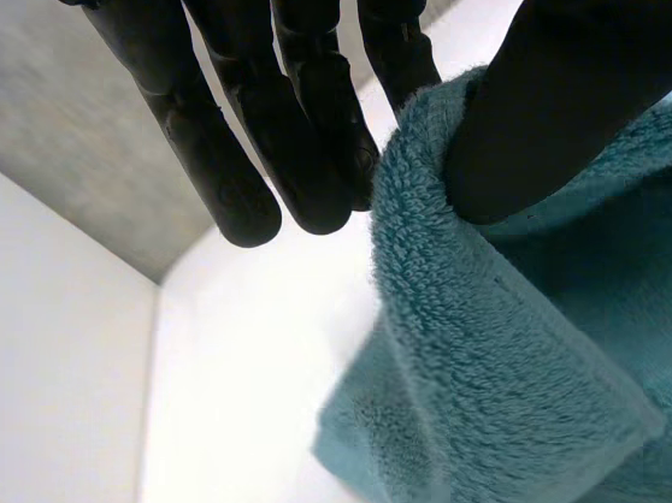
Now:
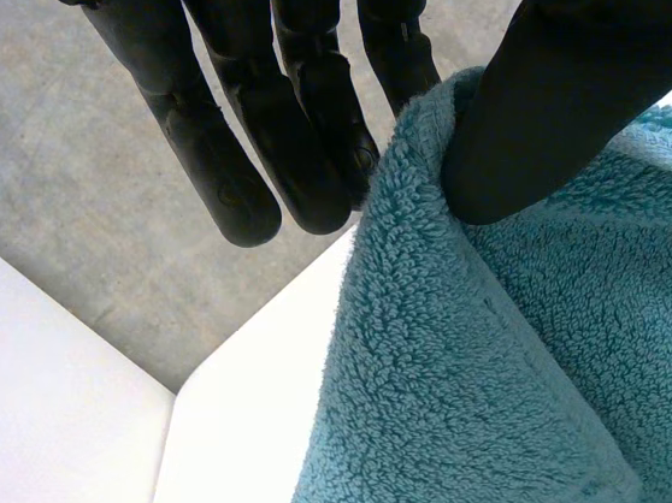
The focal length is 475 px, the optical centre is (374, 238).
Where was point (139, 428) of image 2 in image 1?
[129, 310]
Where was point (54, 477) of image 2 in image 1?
[61, 342]
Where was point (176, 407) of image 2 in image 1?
[162, 298]
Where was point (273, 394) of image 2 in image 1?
[254, 274]
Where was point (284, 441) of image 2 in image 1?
[268, 309]
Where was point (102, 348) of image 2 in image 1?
[85, 240]
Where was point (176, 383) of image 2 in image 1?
[158, 274]
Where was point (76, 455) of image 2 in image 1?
[77, 327]
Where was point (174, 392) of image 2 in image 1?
[157, 284]
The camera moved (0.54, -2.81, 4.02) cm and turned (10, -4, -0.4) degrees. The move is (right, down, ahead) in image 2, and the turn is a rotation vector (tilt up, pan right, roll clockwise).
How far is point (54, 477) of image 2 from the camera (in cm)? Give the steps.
In image 1: (61, 342)
Lens distortion: small
Corrected for the turn = (61, 342) rotated by (-10, 4, 0.4) degrees = (90, 424)
Parallax in y = 424 − 477 = -53 px
Pixels from centre = 424 − 238 = 186 px
Depth = (focal length × move down − pixels from centre × move ahead) / parallax = (475 × (-2.81) − 186 × 4.02) / (-53) = (-1334.75 − 747.72) / (-53) = -2082.47 / (-53) = 39.3 cm
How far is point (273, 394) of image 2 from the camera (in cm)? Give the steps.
In image 1: (254, 274)
Lens distortion: small
Corrected for the turn = (254, 274) rotated by (-10, 4, 0.4) degrees = (285, 357)
Parallax in y = 357 − 394 = -37 px
Pixels from centre = 357 − 238 = 119 px
Depth = (focal length × move down − pixels from centre × move ahead) / parallax = (475 × (-2.81) − 119 × 4.02) / (-37) = (-1334.75 − 478.38) / (-37) = -1813.13 / (-37) = 49.0 cm
